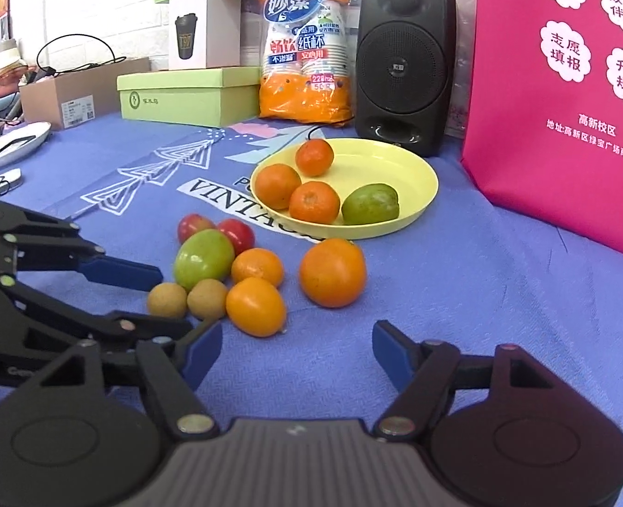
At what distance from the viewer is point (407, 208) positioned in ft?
1.003

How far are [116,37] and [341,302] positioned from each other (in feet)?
3.091

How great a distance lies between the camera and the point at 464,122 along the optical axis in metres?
0.485

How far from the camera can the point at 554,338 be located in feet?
0.607

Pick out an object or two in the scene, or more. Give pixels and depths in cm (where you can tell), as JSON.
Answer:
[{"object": "yellow plate", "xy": [412, 162], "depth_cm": 35.8}, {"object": "green mango", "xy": [203, 258], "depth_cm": 21.4}, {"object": "white dish", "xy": [10, 146]}]

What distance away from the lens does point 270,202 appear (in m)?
0.302

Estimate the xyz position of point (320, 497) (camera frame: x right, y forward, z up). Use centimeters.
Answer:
(0.2, 4.1, -3.6)

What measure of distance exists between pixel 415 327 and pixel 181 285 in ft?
0.494

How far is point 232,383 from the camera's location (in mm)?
167

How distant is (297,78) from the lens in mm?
469

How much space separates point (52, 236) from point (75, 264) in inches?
0.88

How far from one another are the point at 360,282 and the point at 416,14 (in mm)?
342

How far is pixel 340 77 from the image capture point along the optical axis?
0.464m

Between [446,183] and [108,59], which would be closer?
[446,183]

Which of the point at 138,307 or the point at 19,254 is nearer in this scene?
the point at 19,254

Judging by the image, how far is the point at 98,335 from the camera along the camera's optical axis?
12.7 centimetres

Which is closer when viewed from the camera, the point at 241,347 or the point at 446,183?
the point at 241,347

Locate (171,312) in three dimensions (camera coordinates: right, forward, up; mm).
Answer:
(-82, 189, -35)
